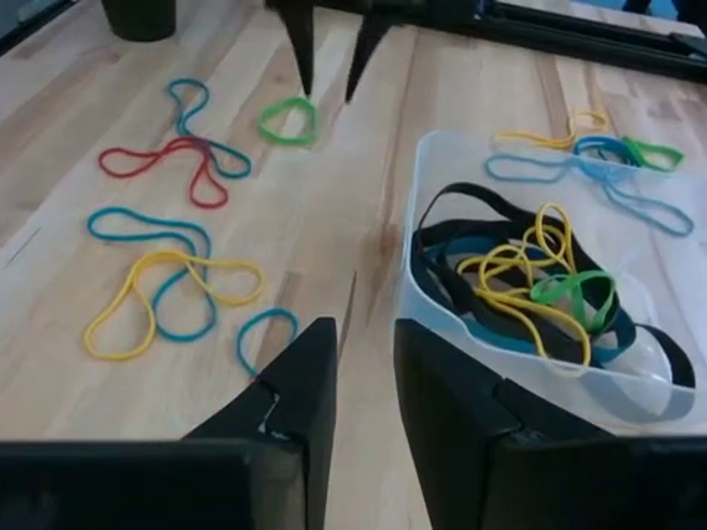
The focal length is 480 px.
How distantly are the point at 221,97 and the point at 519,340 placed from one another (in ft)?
1.07

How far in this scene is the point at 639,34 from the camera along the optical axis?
60.5 centimetres

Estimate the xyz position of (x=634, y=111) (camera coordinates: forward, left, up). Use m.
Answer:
(0.515, -0.294, 0.162)

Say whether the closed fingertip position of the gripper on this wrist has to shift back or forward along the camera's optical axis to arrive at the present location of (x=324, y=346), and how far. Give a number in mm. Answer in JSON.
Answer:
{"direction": "back", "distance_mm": 22}

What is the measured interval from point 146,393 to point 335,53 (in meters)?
0.41

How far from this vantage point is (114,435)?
0.23 meters

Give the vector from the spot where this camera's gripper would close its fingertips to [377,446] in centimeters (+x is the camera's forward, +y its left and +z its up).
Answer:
(13.8, -0.8, -7.5)

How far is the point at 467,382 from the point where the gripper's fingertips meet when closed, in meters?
0.04

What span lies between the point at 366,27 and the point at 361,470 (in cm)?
28.4

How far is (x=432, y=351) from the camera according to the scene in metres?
0.09

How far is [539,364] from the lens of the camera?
9.33 inches

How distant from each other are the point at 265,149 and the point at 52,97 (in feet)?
0.63

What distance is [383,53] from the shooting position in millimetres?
525

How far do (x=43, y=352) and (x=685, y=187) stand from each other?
0.51 m

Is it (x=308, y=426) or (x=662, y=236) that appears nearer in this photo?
(x=308, y=426)

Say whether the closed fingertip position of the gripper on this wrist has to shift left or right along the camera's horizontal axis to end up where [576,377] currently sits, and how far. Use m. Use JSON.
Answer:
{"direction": "right", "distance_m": 0.105}

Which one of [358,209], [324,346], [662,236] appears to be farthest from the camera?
[662,236]

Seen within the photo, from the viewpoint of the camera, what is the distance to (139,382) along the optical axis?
249 millimetres

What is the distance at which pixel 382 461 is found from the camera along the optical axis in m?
0.24

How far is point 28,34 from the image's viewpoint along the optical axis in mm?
453

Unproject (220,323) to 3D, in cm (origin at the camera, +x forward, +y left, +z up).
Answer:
(27.9, 7.9, -3.4)

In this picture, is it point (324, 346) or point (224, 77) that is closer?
point (324, 346)

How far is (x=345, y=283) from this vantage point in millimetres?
313

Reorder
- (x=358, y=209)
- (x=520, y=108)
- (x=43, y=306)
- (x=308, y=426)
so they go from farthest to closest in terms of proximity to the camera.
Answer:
1. (x=520, y=108)
2. (x=358, y=209)
3. (x=43, y=306)
4. (x=308, y=426)

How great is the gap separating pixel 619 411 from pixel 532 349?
5.6cm

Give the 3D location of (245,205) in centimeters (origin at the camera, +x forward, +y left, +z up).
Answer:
(34.4, 7.9, 4.3)

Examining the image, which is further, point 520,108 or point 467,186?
point 520,108
